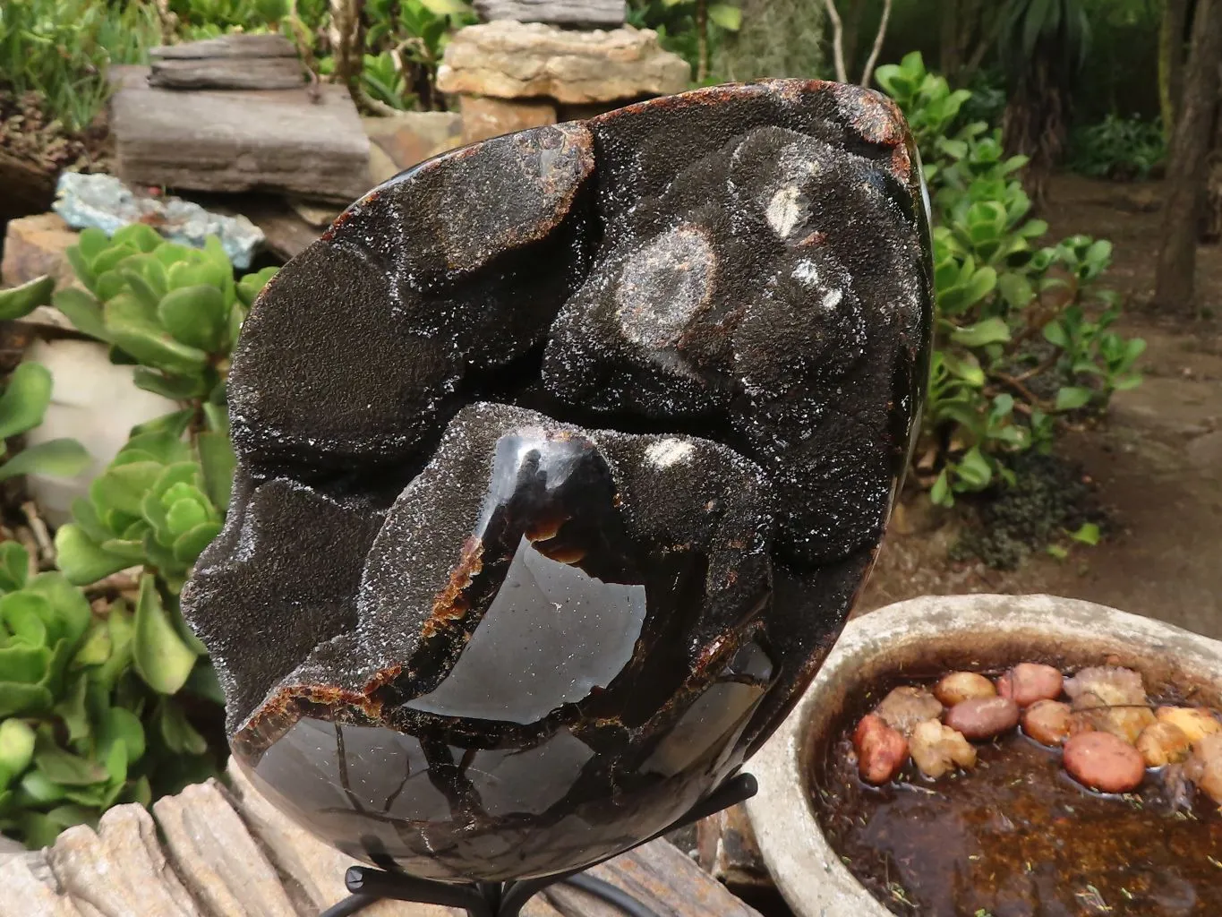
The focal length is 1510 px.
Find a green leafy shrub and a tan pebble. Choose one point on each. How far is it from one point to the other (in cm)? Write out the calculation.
Green leafy shrub: pixel (1002, 304), depth ≈ 124.9 cm
Tan pebble: pixel (1104, 762), depth ≈ 85.3 cm
Gap in the image plane ≈ 30.3 cm
Depth gap = 124.9 - 85.3 = 39.6 cm
Distance = sqrt(gap in the image plane^2 + depth gap^2) = sqrt(30.3^2 + 39.6^2) = 49.9 cm
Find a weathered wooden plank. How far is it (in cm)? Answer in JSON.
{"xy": [237, 140], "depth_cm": 120.8}
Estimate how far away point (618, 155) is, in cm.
61.9
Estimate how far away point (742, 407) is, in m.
0.60
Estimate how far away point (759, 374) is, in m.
0.59
